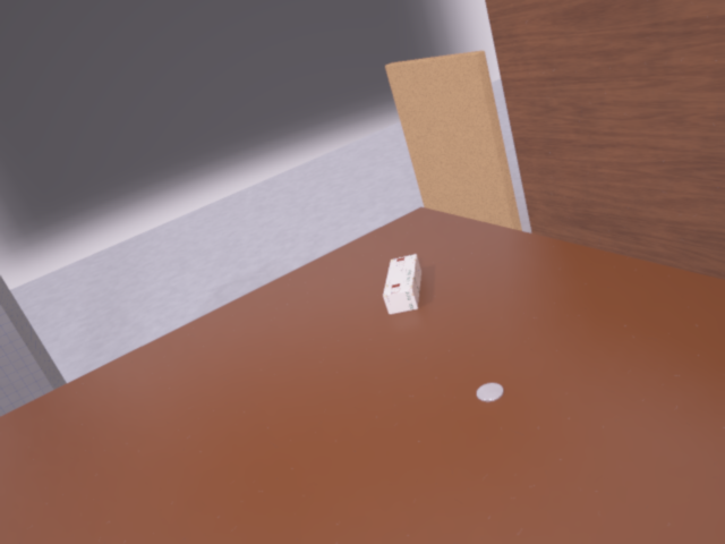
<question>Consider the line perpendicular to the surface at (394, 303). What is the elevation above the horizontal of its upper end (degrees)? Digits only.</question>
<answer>0</answer>
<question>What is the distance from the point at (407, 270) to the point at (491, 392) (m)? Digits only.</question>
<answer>0.263</answer>
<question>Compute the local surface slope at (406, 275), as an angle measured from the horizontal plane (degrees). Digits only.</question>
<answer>0</answer>
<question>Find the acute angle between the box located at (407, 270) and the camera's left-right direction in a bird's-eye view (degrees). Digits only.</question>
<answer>82</answer>
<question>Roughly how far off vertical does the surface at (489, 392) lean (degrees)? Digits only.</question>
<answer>89</answer>
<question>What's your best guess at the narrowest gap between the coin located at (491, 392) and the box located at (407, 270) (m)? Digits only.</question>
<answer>0.190</answer>
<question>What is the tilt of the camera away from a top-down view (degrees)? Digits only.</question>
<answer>67</answer>
